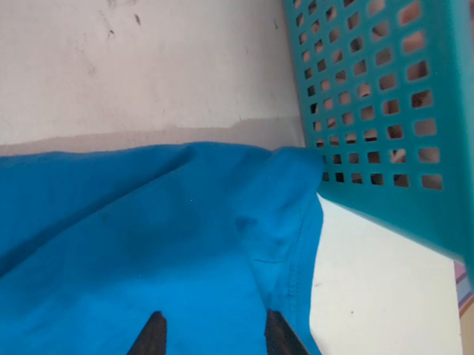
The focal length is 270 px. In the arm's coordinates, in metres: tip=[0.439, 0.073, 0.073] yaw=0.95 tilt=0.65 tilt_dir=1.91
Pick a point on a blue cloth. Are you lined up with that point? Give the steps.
Blue cloth: pixel (19, 261)
Where the gripper would land if it went straight down: (175, 285)
Gap right in the image ≈ -0.068 m
Gap up in the image ≈ 0.016 m
Image right, in the arm's axes = (cos(yaw), sin(yaw)) = (cos(0.95), sin(0.95)) = (0.582, 0.813)
Image up, in the arm's axes = (-sin(yaw), cos(yaw)) = (-0.813, 0.582)
Move = gap right × image right + gap up × image up = -0.068 × (0.582, 0.813) + 0.016 × (-0.813, 0.582) = (-0.053, -0.046) m
Target = tip + move = (0.439, 0.073) + (-0.053, -0.046) = (0.386, 0.027) m
Length of the move = √((-0.053)² + (-0.046)²) = 0.070 m
Lined up (within 0.02 m)? 0.070 ≥ 0.02, so no
